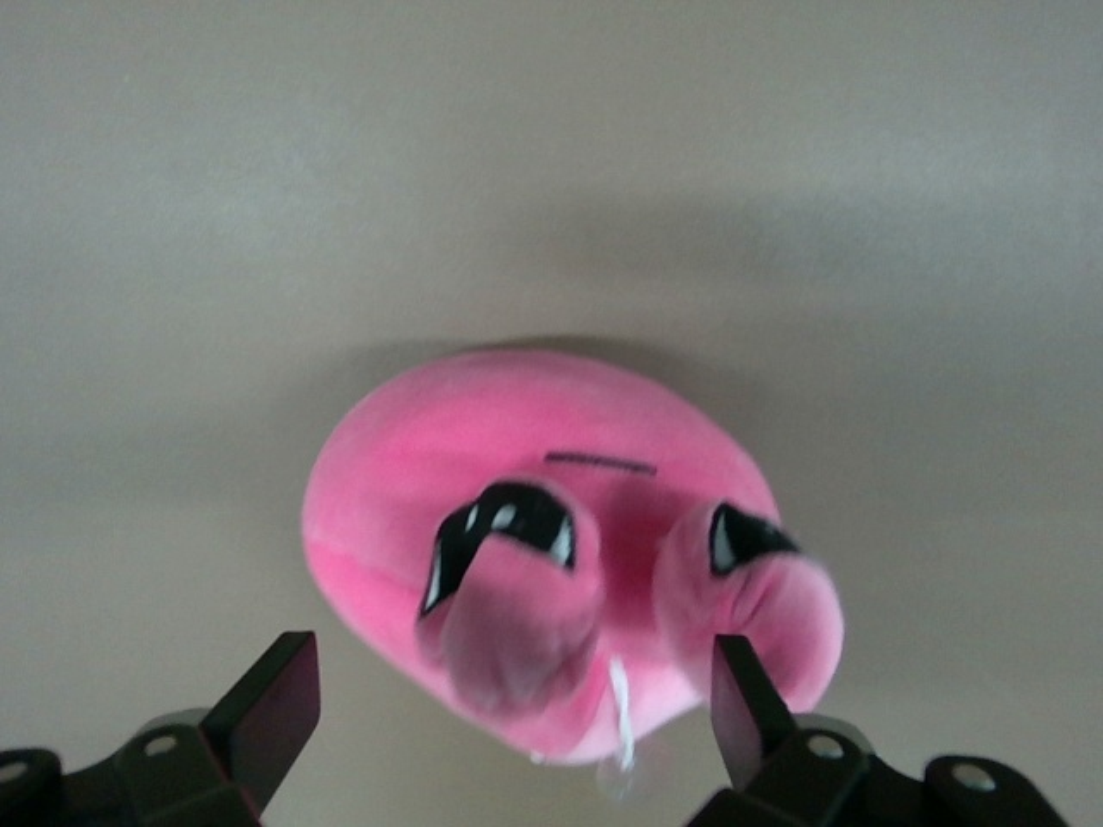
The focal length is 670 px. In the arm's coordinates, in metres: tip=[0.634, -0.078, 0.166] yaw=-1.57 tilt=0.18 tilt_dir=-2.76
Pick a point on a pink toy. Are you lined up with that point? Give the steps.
Pink toy: pixel (535, 526)
Spot straight below the gripper: (514, 636)
Error right in the picture ≈ 0.007 m
Error up in the picture ≈ 0.023 m
Picture right, in the arm's axes = (cos(yaw), sin(yaw)) = (cos(-1.57), sin(-1.57)) = (0.001, -1.000)
Picture up, in the arm's axes = (-sin(yaw), cos(yaw)) = (1.000, 0.001)
Move = error right × picture right + error up × picture up = 0.007 × (0.001, -1.000) + 0.023 × (1.000, 0.001) = (0.023, -0.007) m
New position = tip + move = (0.634, -0.078) + (0.023, -0.007) = (0.657, -0.085) m
Distance to move = √(0.023² + (-0.007)²) = 0.024 m
Lined up (within 0.02 m)? 0.024 ≥ 0.02, so no
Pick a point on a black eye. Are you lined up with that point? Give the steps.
Black eye: pixel (741, 538)
Spot straight below the gripper: (514, 636)
Error right in the picture ≈ 0.065 m
Error up in the picture ≈ 0.021 m
Picture right, in the arm's axes = (cos(yaw), sin(yaw)) = (cos(-1.57), sin(-1.57)) = (0.001, -1.000)
Picture up, in the arm's axes = (-sin(yaw), cos(yaw)) = (1.000, 0.001)
Move = error right × picture right + error up × picture up = 0.065 × (0.001, -1.000) + 0.021 × (1.000, 0.001) = (0.021, -0.065) m
New position = tip + move = (0.634, -0.078) + (0.021, -0.065) = (0.655, -0.143) m
Distance to move = √(0.021² + (-0.065)²) = 0.068 m
Lined up (within 0.02 m)? 0.068 ≥ 0.02, so no
